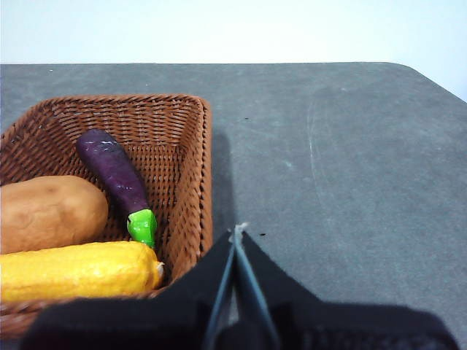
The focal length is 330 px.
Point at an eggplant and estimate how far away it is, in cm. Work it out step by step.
Position in the image: (101, 153)
Edges: (110, 195), (140, 175)
Apparent span = sqrt((140 - 110)^2 + (195 - 175)^2) = 36 px
Actual span: about 3.1 cm
Depth = focal length * actual span / apparent span = 330 * 3.1 / 36 = 28.4 cm
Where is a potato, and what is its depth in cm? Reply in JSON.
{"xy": [49, 211], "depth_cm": 22.0}
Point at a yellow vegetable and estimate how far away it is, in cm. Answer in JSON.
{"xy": [107, 269], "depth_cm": 19.9}
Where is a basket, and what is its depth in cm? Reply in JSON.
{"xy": [163, 130], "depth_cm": 39.3}
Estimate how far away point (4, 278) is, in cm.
19.2
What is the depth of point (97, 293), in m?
0.193
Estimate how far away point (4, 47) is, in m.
0.660
